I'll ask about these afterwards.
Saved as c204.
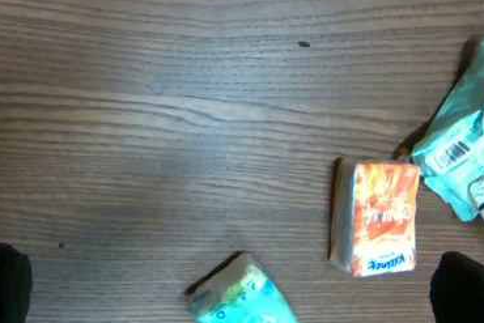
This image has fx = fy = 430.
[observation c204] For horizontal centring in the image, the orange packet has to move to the left.
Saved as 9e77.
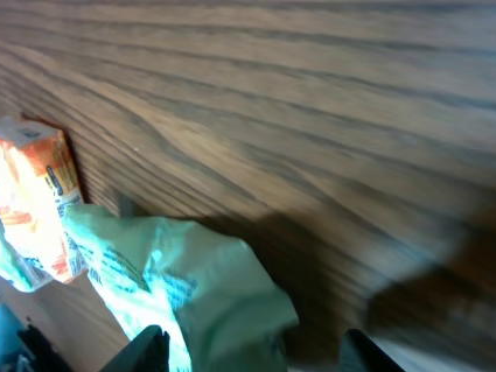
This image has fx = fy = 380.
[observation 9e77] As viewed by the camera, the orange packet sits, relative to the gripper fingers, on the left.
